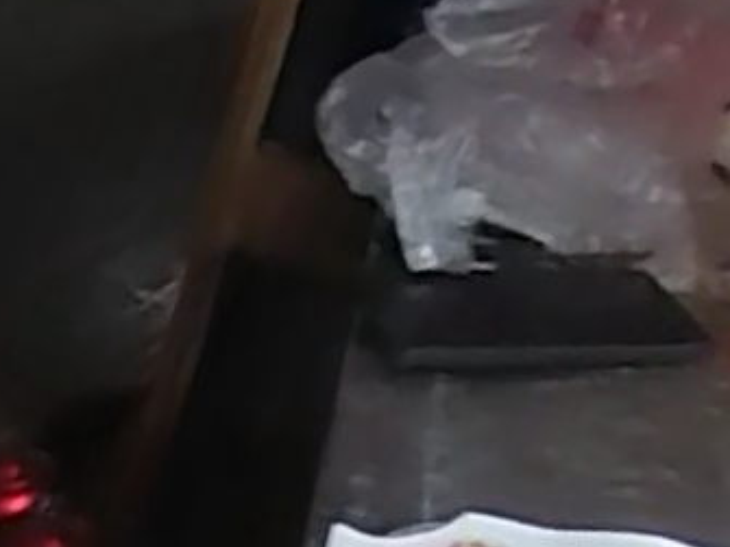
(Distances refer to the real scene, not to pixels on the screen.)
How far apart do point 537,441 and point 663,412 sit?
0.206 ft

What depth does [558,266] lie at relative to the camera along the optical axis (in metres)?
0.782

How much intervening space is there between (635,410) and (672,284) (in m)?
0.119

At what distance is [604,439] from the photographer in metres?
0.688

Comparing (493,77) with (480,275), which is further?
(493,77)

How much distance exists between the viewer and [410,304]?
724mm

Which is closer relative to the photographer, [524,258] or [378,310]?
[378,310]

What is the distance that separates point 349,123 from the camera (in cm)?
79.0

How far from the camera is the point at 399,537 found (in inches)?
19.56

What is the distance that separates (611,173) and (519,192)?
0.053 metres

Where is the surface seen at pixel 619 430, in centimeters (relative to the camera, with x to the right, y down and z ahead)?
(11.8, 7.3, 68.5)

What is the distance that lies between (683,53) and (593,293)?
0.168 m

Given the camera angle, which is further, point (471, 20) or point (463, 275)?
point (471, 20)

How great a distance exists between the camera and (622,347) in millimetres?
714

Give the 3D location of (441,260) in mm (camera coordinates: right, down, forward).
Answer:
(38, -6, 732)

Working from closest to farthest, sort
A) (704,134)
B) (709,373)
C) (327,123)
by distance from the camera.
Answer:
1. (709,373)
2. (327,123)
3. (704,134)

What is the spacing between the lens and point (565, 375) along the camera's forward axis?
0.688 m

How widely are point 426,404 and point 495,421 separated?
1.30 inches

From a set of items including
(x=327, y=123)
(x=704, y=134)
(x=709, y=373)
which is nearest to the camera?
(x=709, y=373)

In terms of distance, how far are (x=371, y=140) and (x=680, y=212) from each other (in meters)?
0.182

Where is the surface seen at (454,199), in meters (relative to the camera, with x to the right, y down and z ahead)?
(0.049, -0.041, 0.810)

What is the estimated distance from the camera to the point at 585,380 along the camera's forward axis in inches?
27.48

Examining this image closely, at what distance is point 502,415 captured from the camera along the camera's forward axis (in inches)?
26.82
